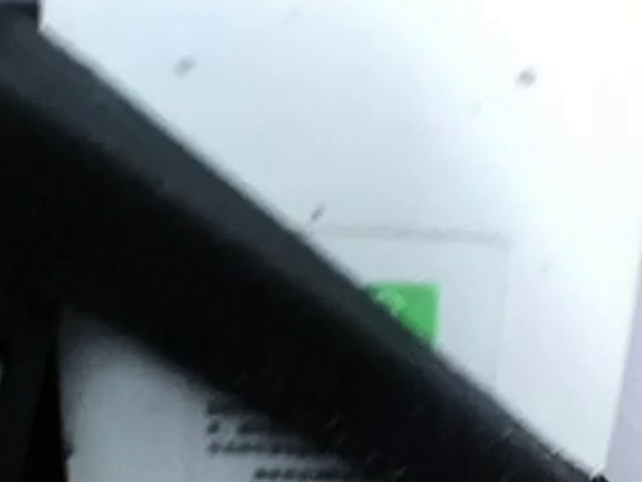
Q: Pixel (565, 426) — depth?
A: about 6.8 centimeters
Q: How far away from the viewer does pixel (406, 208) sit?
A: about 6.2 centimeters
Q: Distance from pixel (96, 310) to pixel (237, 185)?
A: about 1.5 centimeters
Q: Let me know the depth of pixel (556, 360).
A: about 6.6 centimeters
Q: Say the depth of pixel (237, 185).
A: about 6.1 centimeters
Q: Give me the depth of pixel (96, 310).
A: about 5.4 centimeters
